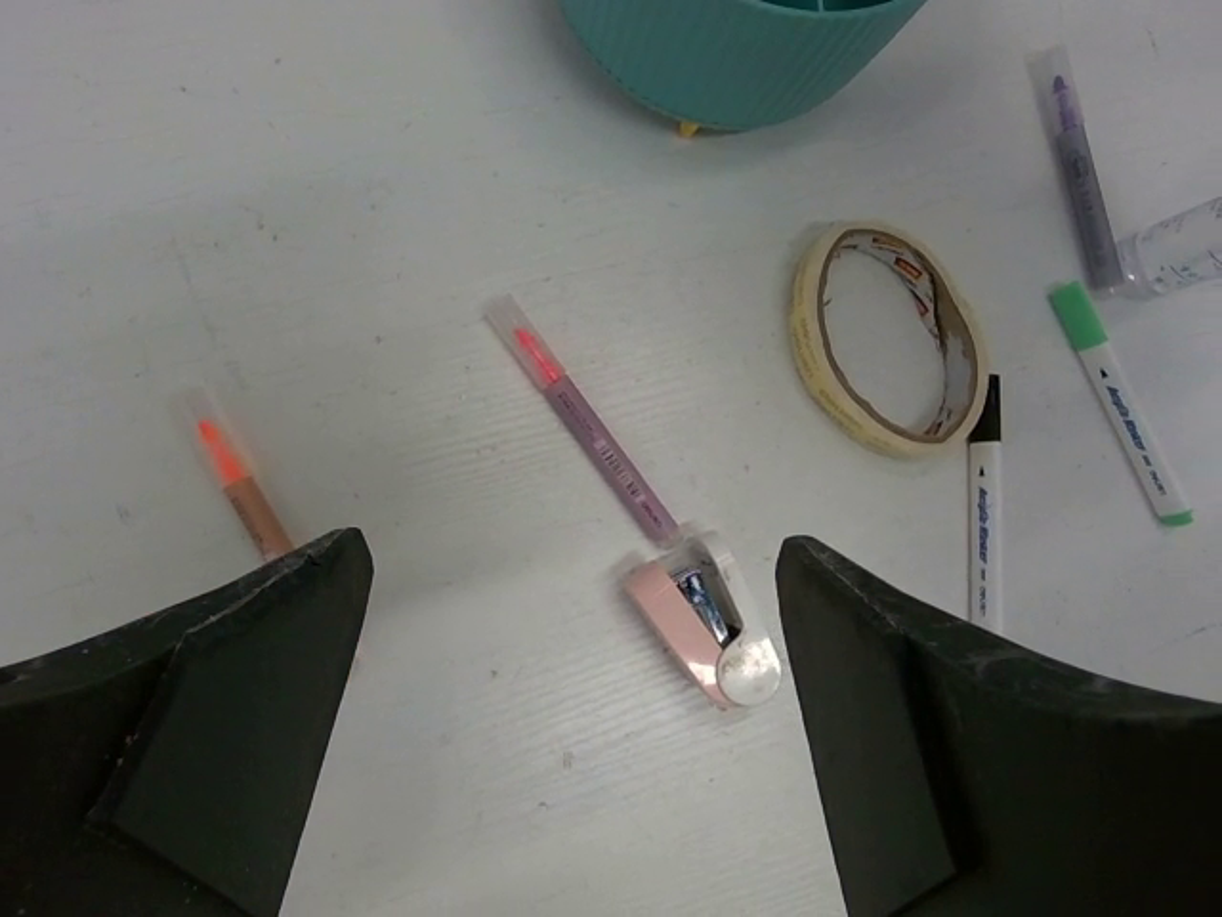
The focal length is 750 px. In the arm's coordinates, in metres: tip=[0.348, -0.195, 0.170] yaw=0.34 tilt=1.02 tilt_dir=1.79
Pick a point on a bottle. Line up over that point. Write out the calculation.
Bottle: at (1177, 253)
Going straight down, the gripper lands at: (510, 553)
Gap right in the picture ≈ 0.281 m
Gap up in the picture ≈ 0.129 m
Picture right, in the arm's axes = (cos(yaw), sin(yaw)) = (cos(0.34), sin(0.34)) = (0.943, 0.333)
Picture up, in the arm's axes = (-sin(yaw), cos(yaw)) = (-0.333, 0.943)
Move = gap right × picture right + gap up × picture up = 0.281 × (0.943, 0.333) + 0.129 × (-0.333, 0.943) = (0.222, 0.215) m
Goal = tip + move = (0.348, -0.195) + (0.222, 0.215) = (0.570, 0.020) m
Length of the move = √(0.222² + 0.215²) = 0.309 m
Lined up before the move (within 0.02 m)? 0.309 ≥ 0.02, so no
